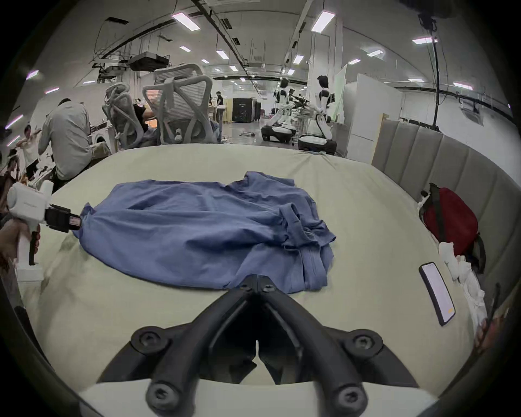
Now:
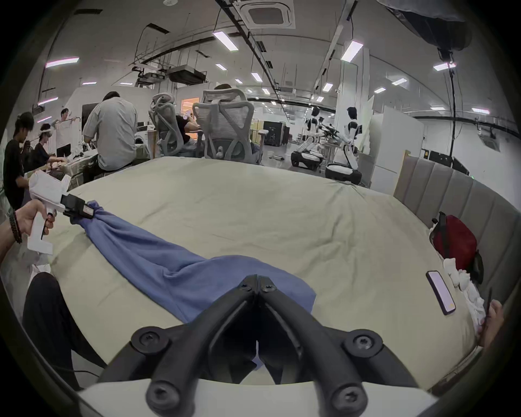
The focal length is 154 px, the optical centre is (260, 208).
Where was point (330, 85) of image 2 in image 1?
[301, 57]
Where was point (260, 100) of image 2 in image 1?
[229, 78]
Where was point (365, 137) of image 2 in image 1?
[339, 106]
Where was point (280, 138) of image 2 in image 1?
[251, 114]
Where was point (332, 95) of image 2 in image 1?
[303, 67]
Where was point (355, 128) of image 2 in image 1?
[327, 97]
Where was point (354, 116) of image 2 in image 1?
[325, 85]
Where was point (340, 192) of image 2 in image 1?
[305, 163]
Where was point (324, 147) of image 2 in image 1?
[297, 119]
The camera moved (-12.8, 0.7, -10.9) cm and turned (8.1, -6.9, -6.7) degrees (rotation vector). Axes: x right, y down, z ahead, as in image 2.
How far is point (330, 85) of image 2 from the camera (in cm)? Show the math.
In image 1: (301, 57)
Lens distortion: too large to triangulate
Depth by eye ~ 471.6 cm
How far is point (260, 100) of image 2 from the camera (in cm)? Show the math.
In image 1: (229, 78)
Lens distortion: too large to triangulate
Depth by eye ~ 644.5 cm
